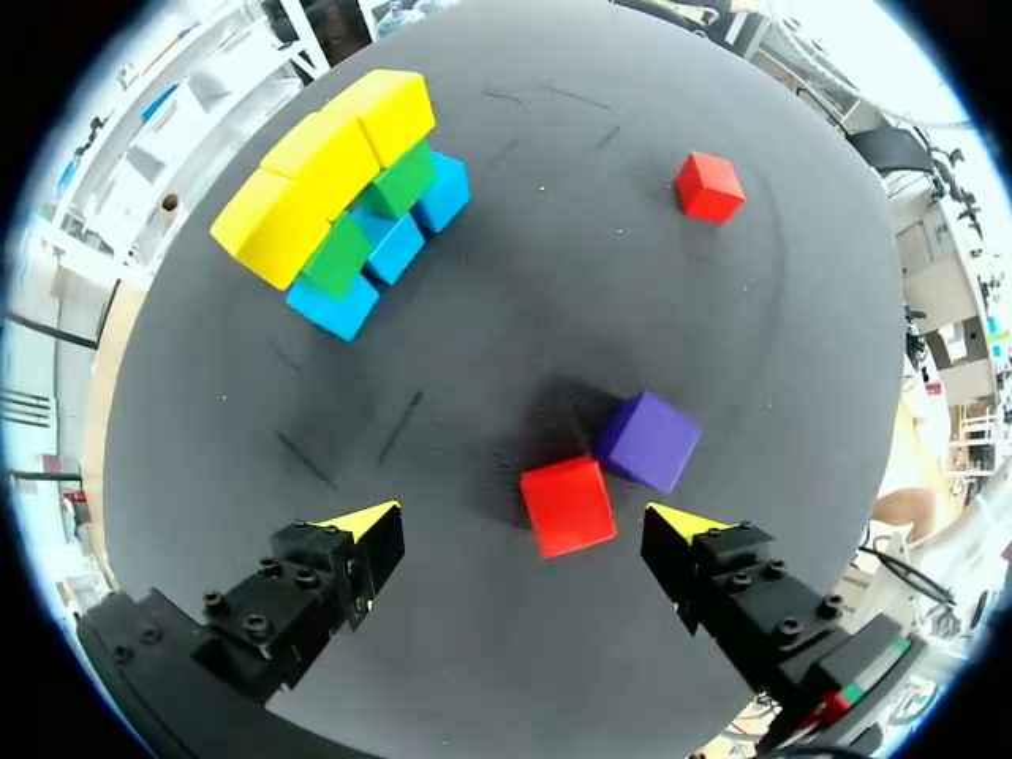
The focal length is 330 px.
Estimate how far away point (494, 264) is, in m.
0.160
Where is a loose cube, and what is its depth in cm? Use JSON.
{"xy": [568, 506], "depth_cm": 11.5}
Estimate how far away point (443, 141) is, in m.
0.173
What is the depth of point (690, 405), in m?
0.150
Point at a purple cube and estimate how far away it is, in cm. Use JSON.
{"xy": [647, 441], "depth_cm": 11.8}
